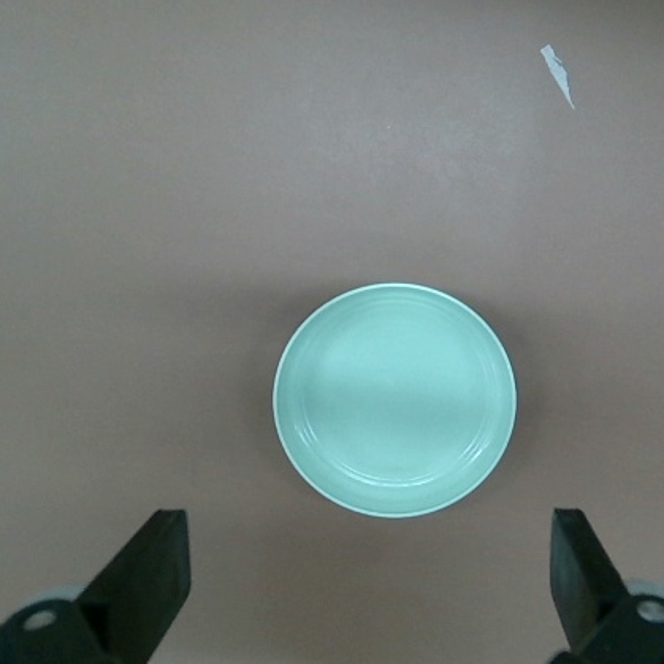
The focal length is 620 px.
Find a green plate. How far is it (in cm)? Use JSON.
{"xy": [393, 398], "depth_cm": 52.3}
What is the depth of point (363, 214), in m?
0.507
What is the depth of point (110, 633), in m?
0.113
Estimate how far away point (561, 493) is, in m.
0.540
